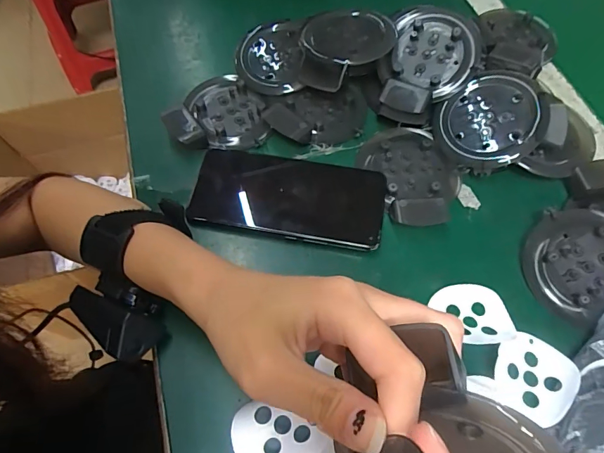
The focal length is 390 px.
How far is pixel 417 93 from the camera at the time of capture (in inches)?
13.63

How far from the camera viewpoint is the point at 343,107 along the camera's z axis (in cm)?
37.1

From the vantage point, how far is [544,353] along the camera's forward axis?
27.7 cm

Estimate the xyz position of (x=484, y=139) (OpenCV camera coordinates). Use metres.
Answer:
(0.155, -0.074, 0.334)

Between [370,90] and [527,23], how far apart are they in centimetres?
20.3

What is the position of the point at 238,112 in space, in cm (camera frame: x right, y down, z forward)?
(-6.1, -10.7, 37.2)

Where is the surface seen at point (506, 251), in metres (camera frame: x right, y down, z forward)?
(0.166, 0.020, 0.318)

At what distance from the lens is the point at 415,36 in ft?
1.193

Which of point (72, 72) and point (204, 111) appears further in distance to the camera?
point (72, 72)

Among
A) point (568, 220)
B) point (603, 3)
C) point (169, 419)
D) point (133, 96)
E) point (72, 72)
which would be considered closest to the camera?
point (169, 419)

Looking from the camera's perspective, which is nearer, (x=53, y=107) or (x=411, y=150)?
(x=411, y=150)

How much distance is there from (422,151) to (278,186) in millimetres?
133

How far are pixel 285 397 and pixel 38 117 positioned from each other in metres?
1.082

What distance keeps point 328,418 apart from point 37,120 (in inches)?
43.45

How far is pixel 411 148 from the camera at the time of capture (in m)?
0.351

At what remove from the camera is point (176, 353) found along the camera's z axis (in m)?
0.281

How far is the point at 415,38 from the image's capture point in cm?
36.4

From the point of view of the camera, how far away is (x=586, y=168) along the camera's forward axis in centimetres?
32.7

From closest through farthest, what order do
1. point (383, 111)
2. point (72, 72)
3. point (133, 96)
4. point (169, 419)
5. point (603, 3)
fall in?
point (169, 419) < point (383, 111) < point (133, 96) < point (603, 3) < point (72, 72)

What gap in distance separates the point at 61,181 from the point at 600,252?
41.0 cm

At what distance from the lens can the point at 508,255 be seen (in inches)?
12.43

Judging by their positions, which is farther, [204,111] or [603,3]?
[603,3]
